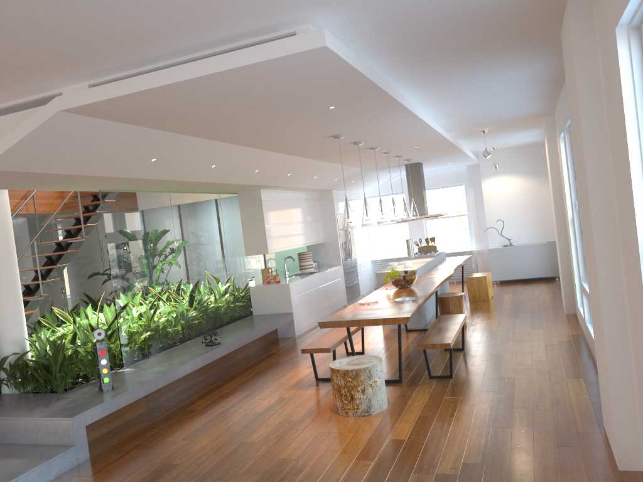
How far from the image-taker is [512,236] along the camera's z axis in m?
11.5

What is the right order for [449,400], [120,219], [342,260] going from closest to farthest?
1. [449,400]
2. [120,219]
3. [342,260]

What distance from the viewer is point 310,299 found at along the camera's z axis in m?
9.04

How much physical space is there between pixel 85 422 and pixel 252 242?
14.4 feet

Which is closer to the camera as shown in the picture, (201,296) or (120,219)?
(120,219)

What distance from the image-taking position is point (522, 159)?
37.2 ft

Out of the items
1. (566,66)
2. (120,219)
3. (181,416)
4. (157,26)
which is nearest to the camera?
(157,26)

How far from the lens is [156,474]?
395 cm

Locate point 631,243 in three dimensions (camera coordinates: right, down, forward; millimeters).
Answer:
(1522, 11, 2734)

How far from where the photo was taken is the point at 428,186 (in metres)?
12.6

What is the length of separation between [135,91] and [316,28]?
44.3 inches

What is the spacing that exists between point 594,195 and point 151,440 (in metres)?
3.83

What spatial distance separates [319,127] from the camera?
5.20m

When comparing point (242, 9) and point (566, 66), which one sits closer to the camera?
point (242, 9)

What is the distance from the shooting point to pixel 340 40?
11.0 feet

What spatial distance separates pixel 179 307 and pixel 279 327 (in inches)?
77.9

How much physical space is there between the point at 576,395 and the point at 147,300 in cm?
447

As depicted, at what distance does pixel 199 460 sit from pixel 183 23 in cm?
301

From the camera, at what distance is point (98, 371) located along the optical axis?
493cm

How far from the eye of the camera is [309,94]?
3.87 m

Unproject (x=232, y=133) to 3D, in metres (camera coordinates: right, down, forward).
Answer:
(-0.79, -0.96, 4.98)

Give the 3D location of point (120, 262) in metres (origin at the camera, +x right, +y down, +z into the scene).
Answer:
(-2.16, 0.23, 5.97)

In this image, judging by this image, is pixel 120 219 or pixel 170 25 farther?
pixel 120 219
